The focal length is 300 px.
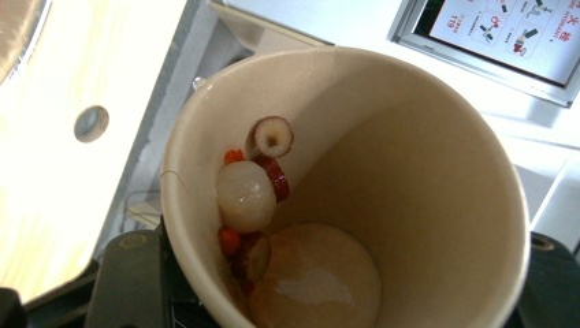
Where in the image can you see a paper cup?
(356, 185)

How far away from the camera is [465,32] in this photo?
4.253ft

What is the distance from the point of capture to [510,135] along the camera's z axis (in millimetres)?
1455

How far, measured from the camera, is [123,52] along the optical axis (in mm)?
356

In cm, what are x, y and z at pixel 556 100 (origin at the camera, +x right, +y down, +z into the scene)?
(116.2, -28.0, 128.1)

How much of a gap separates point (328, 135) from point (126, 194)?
165.7 centimetres

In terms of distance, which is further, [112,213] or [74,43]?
[112,213]

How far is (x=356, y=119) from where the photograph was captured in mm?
115

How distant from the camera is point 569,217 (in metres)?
1.650

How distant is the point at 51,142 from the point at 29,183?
0.160ft

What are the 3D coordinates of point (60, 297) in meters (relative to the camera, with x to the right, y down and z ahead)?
(-0.051, 0.029, 0.065)

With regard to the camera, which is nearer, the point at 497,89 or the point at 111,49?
the point at 111,49

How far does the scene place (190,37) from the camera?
147.7 centimetres

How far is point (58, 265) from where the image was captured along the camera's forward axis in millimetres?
408

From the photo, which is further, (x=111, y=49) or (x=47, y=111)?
(x=111, y=49)

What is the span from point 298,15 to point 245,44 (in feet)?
2.073

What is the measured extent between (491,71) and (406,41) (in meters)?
0.395

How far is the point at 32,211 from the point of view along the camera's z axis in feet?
1.089
